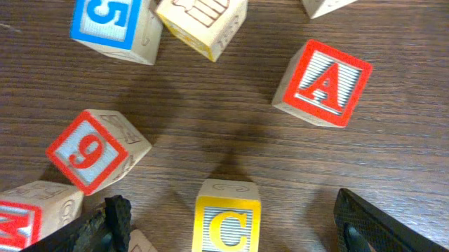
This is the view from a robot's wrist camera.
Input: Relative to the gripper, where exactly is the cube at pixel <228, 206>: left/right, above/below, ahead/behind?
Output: Right by 0.003m, down by 0.005m, forward by 0.005m.
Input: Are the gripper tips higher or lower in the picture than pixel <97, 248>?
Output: Higher.
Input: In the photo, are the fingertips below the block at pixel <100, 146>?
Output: Yes.
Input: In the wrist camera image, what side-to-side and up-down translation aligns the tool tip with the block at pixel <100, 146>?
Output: Left by 0.057m, up by 0.017m.
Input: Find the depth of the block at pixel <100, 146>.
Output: 0.105m.
